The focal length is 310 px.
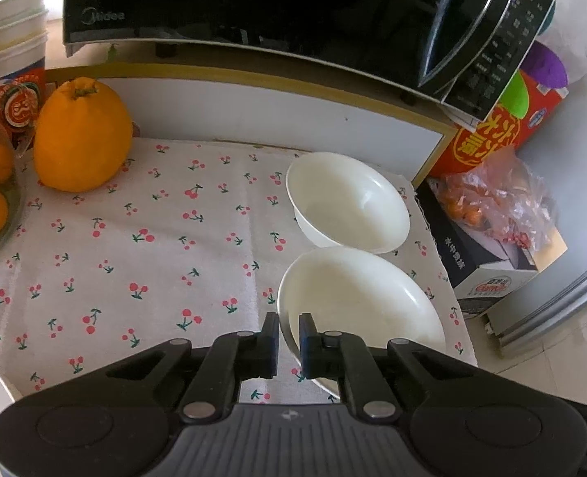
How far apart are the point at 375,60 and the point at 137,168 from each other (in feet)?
0.814

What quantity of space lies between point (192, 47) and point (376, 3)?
8.07 inches

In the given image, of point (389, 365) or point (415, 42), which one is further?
point (415, 42)

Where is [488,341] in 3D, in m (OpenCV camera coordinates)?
(0.528, 0.273, 0.667)

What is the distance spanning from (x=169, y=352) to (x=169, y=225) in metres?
0.172

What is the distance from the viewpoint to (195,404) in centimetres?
5.9

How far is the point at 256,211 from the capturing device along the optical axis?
10.78 inches

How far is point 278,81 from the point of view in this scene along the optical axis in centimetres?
29.1

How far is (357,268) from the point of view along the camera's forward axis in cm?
20.2

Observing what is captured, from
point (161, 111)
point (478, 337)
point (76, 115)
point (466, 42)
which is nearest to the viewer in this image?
point (76, 115)

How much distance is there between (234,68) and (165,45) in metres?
0.083

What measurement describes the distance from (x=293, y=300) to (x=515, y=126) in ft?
1.981

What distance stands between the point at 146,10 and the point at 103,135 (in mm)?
109

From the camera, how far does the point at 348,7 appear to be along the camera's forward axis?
0.202 meters

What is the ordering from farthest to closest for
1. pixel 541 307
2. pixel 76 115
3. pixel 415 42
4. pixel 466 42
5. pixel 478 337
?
1. pixel 478 337
2. pixel 541 307
3. pixel 415 42
4. pixel 466 42
5. pixel 76 115

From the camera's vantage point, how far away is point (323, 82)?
307 millimetres

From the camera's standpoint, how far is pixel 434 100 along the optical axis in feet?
0.909

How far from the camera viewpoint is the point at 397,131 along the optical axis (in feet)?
1.192

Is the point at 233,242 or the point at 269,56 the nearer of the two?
the point at 233,242

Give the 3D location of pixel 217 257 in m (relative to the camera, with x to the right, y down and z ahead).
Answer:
(-0.059, 0.014, 0.232)

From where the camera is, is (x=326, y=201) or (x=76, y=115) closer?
(x=76, y=115)

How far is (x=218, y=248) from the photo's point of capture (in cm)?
23.7

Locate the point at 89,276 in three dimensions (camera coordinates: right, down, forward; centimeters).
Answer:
(-15.0, 2.7, 18.7)
